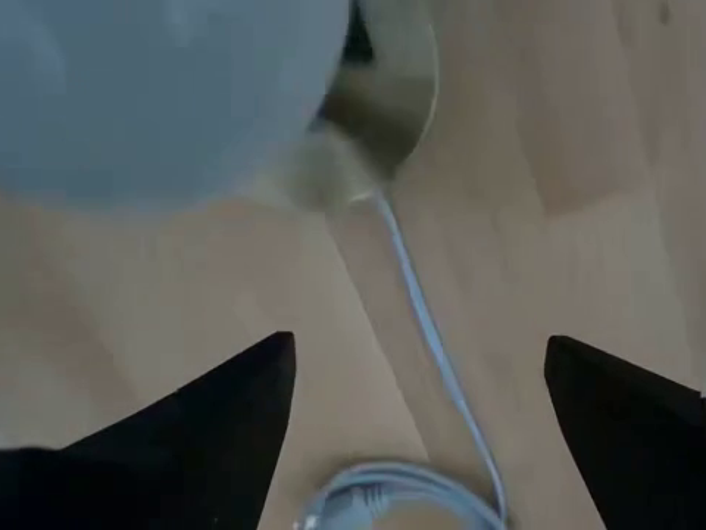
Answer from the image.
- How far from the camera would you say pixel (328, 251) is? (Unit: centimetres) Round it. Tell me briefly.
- Estimated at 21 centimetres.
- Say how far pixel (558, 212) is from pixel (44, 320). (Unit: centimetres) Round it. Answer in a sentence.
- That's roughly 25 centimetres.
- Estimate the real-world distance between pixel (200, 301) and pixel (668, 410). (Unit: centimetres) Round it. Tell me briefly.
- Close to 20 centimetres.
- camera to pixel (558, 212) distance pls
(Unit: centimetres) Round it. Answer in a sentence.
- It's 20 centimetres away.
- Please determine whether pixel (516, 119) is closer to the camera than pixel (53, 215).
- yes
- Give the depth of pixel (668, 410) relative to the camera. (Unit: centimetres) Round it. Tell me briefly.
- Somewhere near 7 centimetres.
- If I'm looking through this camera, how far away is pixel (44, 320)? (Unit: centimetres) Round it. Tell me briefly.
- Depth: 24 centimetres.
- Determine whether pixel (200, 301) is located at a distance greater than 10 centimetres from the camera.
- yes
